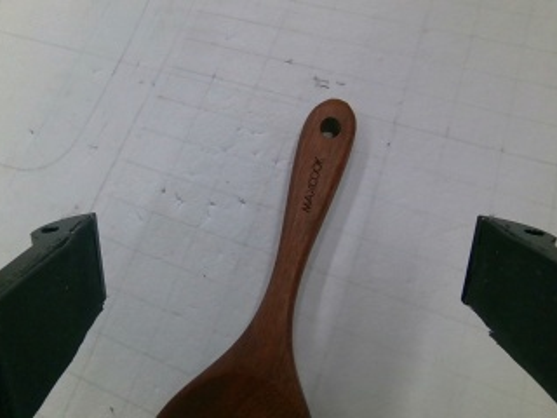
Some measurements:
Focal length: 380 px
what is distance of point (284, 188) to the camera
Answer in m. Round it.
0.18 meters
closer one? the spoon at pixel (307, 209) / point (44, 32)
the spoon at pixel (307, 209)
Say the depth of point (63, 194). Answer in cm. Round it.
18 centimeters
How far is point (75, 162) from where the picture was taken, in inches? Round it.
7 inches
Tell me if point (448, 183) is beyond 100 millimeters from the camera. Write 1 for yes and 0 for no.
1
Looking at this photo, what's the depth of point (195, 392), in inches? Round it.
6 inches
